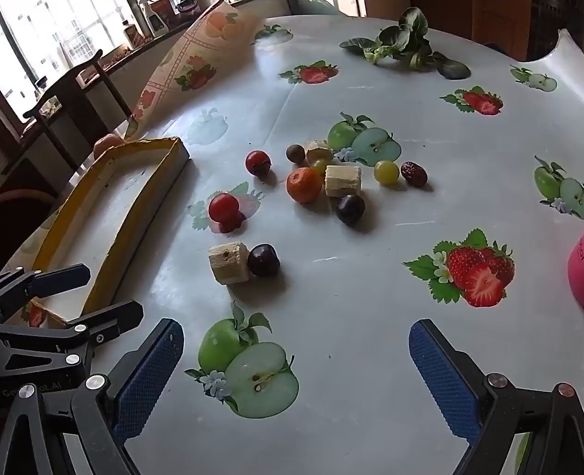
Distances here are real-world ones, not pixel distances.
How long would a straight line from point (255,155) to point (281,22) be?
16.2 in.
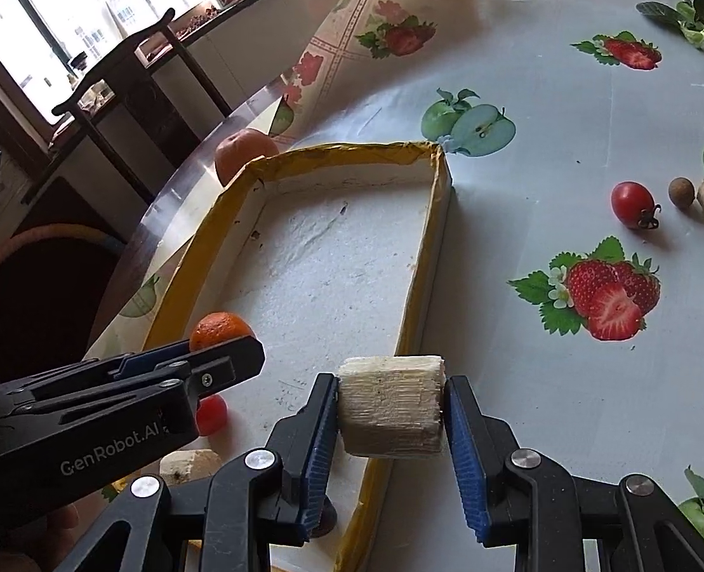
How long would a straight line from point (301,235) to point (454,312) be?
5.9 in.
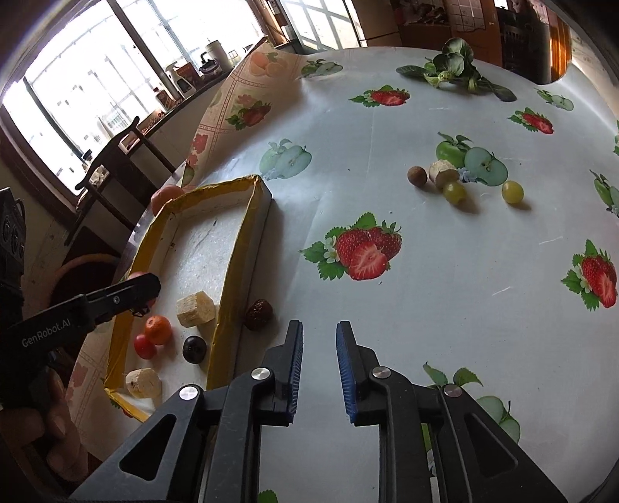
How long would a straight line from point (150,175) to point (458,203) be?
52.3 in.
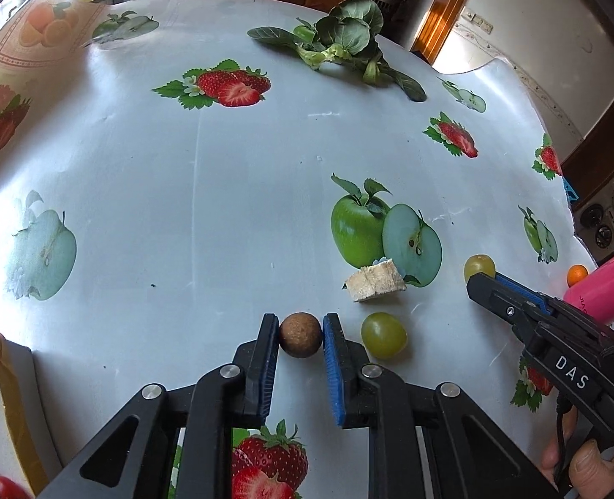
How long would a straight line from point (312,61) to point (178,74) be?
5.1 in.
